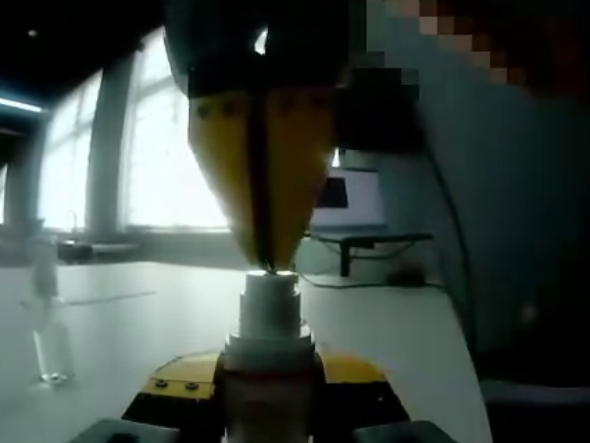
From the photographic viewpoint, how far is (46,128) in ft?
10.209

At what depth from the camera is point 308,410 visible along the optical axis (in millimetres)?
80

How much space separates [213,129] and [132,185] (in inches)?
100.90

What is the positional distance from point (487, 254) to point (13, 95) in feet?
18.200

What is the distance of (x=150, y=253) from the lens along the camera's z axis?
2.078 m

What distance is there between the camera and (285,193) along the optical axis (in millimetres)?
90

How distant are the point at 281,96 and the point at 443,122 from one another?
1240 millimetres

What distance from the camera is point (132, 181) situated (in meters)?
2.240

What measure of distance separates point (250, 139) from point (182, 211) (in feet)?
6.847

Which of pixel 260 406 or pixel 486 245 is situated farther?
pixel 486 245

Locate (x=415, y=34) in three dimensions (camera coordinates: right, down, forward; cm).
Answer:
(60.7, -87.2, 109.3)

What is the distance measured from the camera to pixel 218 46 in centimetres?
8.4

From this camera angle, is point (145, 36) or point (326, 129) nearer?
point (326, 129)

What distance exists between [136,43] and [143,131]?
3.475ft

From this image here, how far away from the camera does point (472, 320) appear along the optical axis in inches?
39.39

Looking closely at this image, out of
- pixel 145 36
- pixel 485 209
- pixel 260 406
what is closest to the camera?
pixel 260 406

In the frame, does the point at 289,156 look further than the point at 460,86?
No

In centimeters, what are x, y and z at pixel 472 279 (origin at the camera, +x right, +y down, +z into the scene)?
(74.7, 22.8, 103.7)

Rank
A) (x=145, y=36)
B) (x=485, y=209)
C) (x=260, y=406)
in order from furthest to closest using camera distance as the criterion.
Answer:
(x=145, y=36) > (x=485, y=209) > (x=260, y=406)

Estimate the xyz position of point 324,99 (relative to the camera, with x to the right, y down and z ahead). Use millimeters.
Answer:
(10, -38, 85)

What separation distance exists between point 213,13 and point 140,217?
245.9 cm

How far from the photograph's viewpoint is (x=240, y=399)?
0.076 metres

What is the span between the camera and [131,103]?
2202 mm
